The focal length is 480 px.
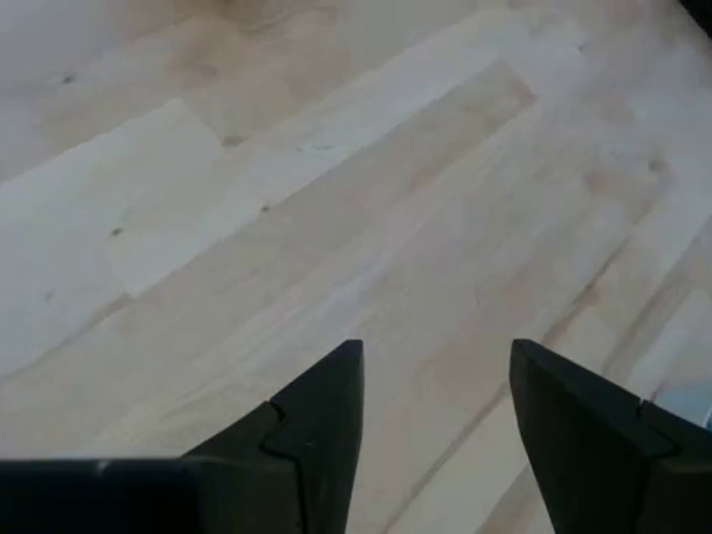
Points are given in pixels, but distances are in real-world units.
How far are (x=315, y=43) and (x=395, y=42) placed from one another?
67 millimetres

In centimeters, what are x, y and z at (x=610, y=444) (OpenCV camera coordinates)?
(3.5, 2.5, 6.3)

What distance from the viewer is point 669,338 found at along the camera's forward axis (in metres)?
0.37

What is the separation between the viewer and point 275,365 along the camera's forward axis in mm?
281

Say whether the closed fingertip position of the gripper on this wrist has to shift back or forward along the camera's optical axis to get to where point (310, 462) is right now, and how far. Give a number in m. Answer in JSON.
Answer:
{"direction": "back", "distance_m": 0.045}

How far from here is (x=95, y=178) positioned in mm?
286

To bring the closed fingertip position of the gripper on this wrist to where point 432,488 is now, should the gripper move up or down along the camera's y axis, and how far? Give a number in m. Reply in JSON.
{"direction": "down", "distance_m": 0.113}

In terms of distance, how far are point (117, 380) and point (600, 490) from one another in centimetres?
25.0

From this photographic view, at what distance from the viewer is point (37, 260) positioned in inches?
10.45

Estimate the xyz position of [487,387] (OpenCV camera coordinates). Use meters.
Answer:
(0.088, 0.080, 0.313)

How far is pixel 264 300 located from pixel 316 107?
0.14 meters

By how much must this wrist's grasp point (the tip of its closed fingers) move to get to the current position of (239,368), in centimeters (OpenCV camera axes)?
(-8.3, 3.7, 16.8)

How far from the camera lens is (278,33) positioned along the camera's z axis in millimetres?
352

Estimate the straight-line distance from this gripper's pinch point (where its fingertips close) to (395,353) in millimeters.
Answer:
198

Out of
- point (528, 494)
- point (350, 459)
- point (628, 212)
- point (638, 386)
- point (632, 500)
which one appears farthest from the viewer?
point (628, 212)

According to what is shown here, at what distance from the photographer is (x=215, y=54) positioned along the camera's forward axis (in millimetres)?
332

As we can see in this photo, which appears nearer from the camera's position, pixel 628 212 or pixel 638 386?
pixel 638 386

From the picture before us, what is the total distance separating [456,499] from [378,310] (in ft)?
0.41

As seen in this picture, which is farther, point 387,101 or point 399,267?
point 387,101

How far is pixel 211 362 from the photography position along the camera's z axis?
10.74 inches

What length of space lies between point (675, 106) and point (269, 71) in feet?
1.33

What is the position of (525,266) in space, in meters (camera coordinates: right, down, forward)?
(0.128, -0.001, 0.352)

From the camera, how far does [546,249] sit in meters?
0.36

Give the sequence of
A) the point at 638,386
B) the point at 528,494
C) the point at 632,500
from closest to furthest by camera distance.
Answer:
the point at 632,500, the point at 528,494, the point at 638,386

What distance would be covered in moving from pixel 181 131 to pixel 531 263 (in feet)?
0.85

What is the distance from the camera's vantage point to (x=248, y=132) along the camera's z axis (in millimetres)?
321

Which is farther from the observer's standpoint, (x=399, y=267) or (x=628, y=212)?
(x=628, y=212)
